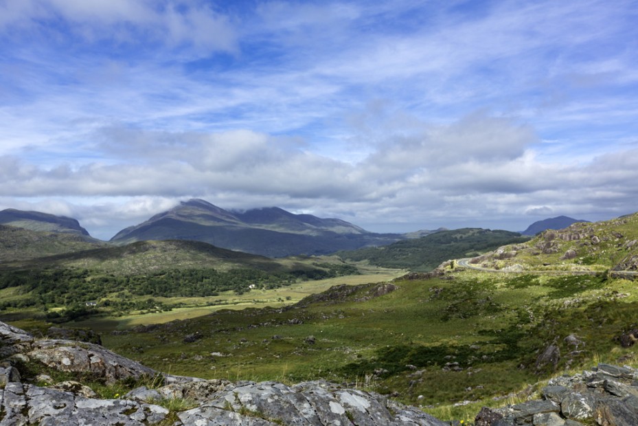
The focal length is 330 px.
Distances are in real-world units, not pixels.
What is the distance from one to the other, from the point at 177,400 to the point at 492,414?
37.3 ft

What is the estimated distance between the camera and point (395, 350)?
53.0m

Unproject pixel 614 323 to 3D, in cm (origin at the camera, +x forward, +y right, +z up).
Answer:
(3195, 2899, -1080)

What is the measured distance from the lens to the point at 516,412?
12133 millimetres

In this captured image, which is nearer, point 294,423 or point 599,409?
point 294,423

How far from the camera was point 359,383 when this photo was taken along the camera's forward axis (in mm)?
39094

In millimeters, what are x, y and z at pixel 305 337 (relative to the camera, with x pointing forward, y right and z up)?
(69562, -2929, -26576)

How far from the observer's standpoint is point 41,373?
9.87 m

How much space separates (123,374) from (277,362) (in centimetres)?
4595

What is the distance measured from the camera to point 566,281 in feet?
235

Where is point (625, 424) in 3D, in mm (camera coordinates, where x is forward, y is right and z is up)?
(10367, 9755, -6732)

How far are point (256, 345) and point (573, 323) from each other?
5309 cm

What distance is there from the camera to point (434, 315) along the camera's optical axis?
249 ft

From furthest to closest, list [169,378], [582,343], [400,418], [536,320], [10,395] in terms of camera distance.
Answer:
[536,320], [582,343], [169,378], [400,418], [10,395]

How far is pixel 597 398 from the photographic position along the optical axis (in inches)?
448

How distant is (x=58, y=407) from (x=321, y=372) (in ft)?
141

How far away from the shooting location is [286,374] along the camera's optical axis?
4434cm

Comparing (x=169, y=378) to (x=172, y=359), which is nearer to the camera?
(x=169, y=378)

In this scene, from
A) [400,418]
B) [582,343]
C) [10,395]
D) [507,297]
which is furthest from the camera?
[507,297]

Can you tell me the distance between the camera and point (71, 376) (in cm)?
1030

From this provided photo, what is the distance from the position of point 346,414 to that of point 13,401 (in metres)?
7.54

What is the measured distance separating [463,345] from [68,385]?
51.9m

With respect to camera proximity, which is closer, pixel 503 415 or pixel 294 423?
pixel 294 423
